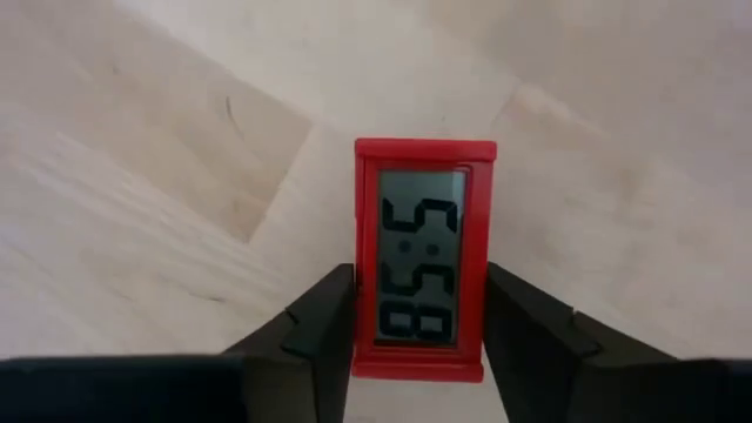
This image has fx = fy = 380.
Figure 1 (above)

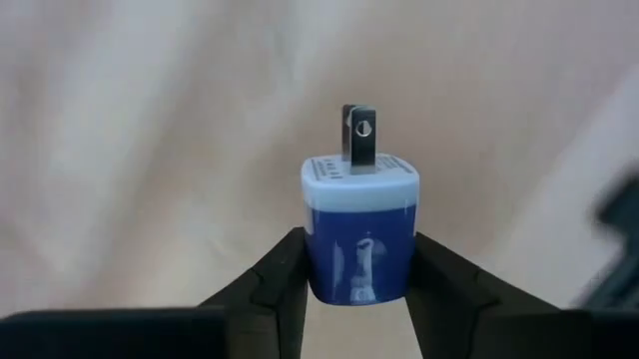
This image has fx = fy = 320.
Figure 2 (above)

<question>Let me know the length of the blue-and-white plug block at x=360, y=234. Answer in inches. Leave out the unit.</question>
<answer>2.0</answer>
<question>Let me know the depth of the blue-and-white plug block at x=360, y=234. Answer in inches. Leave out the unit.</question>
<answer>3.2</answer>
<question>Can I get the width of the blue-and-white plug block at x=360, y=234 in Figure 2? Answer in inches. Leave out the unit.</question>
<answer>1.1</answer>
